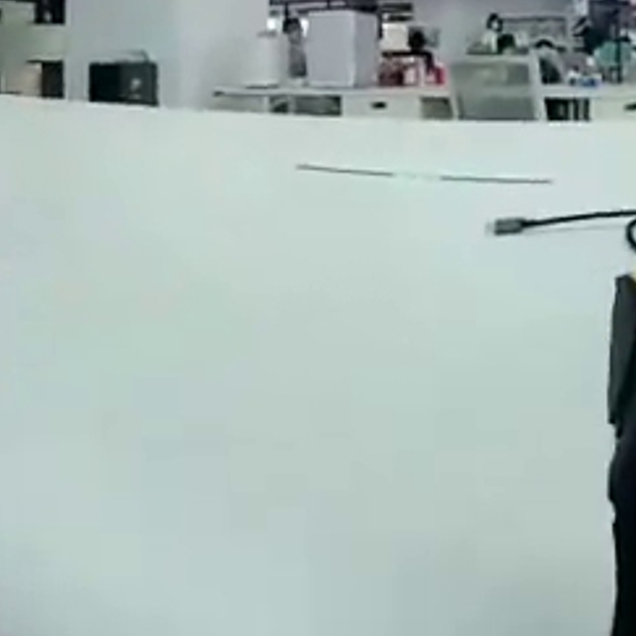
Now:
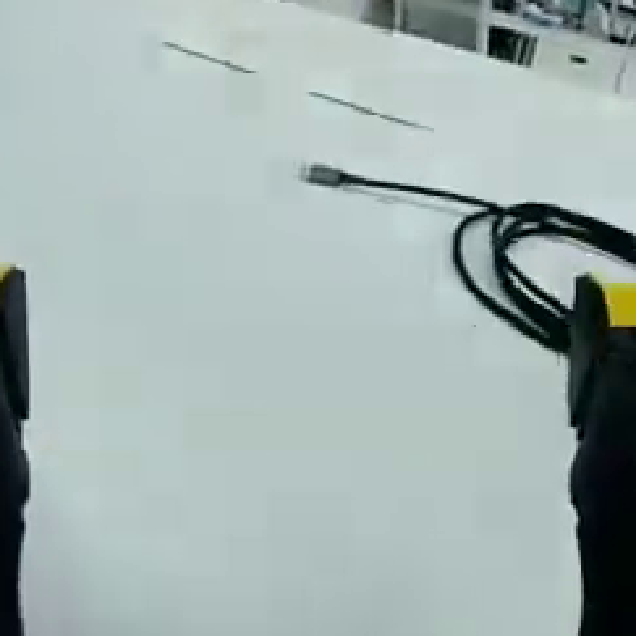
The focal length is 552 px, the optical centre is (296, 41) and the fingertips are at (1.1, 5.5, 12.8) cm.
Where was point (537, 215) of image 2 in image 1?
out of view
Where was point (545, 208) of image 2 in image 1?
out of view
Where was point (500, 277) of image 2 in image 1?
out of view
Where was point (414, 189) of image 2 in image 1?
[581, 217]
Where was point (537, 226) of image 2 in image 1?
out of view
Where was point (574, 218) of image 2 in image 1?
out of view
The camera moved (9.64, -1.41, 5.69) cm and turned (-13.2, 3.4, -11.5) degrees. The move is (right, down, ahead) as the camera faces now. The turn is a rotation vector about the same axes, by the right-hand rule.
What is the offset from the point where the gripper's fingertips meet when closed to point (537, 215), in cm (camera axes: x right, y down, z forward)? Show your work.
Same point in image 1: out of view, so can't triangulate
Estimated depth ~ 32.1 cm
Right of the camera ~ 15.6 cm
Down from the camera ~ 11.3 cm
Offset = (right, down, depth) - fingertips = (15.6, 11.3, 32.1) - (1.1, 5.5, 12.8) = (14.5, 5.8, 19.3) cm
Between the fingers? no
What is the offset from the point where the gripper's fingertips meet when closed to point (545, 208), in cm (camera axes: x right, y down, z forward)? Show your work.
Same point in image 1: out of view, so can't triangulate
Estimated depth ~ 33.3 cm
Right of the camera ~ 16.8 cm
Down from the camera ~ 11.2 cm
Offset = (right, down, depth) - fingertips = (16.8, 11.2, 33.3) - (1.1, 5.5, 12.8) = (15.7, 5.7, 20.5) cm
Between the fingers? no
